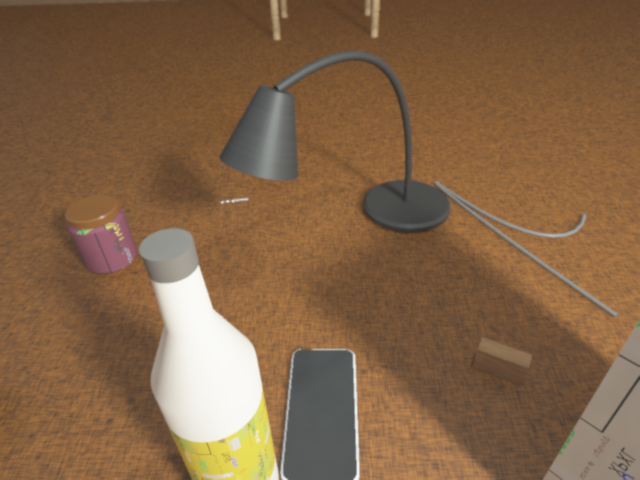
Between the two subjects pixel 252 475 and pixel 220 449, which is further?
pixel 252 475

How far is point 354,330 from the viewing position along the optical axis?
590 mm

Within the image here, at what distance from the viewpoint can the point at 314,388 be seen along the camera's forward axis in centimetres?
51.4

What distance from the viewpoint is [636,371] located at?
0.27 m

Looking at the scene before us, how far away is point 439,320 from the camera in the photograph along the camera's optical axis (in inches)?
23.56

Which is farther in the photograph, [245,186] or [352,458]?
[245,186]

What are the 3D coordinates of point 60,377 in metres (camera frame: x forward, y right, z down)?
(0.546, -0.316, 0.168)

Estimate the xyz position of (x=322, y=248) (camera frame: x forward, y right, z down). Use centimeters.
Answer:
(72.6, 0.4, 1.4)

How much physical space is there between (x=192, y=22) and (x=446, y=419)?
2068 millimetres

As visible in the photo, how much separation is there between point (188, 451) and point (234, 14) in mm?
2201

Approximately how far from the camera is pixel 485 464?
0.45 meters

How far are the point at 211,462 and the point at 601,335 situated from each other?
500mm

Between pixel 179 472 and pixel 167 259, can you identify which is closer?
pixel 167 259

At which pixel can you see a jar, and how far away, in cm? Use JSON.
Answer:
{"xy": [101, 234], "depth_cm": 64.6}

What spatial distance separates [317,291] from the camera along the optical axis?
0.65m

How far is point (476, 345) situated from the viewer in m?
0.56

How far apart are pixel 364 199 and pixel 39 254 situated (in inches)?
21.83

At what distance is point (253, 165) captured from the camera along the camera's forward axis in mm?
495
